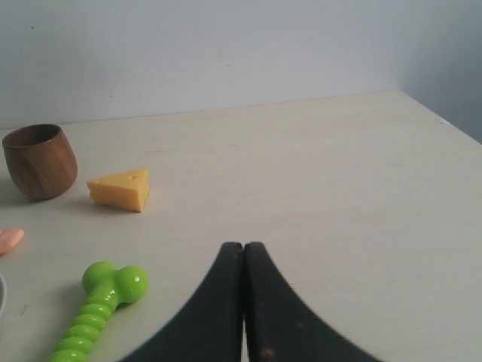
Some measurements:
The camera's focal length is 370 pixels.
Which side of the image is free of the green bone toy, left or right?
a. right b. left
a. right
Would lifting the green bone toy straight up in the picture leave it on the right side of the image?
a. no b. yes
a. no
